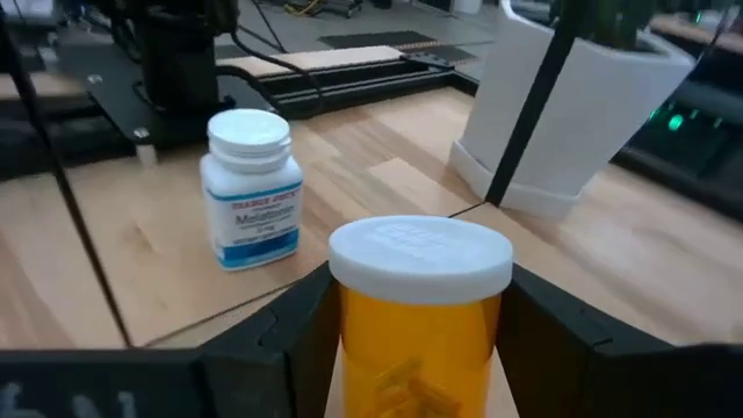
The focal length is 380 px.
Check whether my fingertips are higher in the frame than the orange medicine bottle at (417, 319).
Yes.

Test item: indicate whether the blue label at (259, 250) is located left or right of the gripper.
Left.

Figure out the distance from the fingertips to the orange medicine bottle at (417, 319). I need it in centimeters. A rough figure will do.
3 cm.

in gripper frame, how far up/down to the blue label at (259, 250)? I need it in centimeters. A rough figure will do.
Down by 4 cm.

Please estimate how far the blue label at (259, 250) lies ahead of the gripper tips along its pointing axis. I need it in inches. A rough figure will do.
4 in.

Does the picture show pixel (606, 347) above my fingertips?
No.

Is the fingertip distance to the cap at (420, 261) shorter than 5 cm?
Yes.

